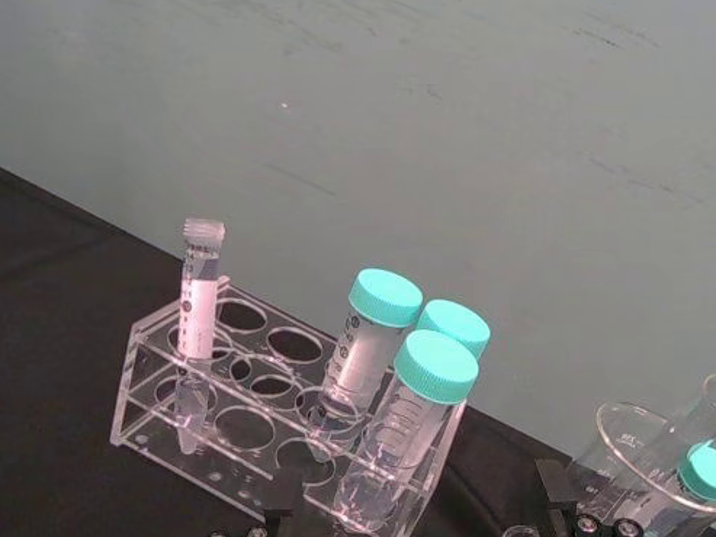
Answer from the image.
Q1. What distance separates the spot at pixel <115, 73> from the camera? Answer in m. A rough figure will do. Digits only.
A1. 0.85

Q2. Calculate the distance from the test tube @ <198, 325> to the spot at pixel <109, 212>. Answer in m. A rough figure will do. Digits only.
A2. 0.75

Q3. Along the viewing direction, how far away is the spot at pixel <82, 54>? Answer in m. A rough figure will do. Digits only.
A3. 0.86

Q4. quick q: the test tube @ <198, 325> under 0.6 m from the cam? (yes/no)
A4. Yes.

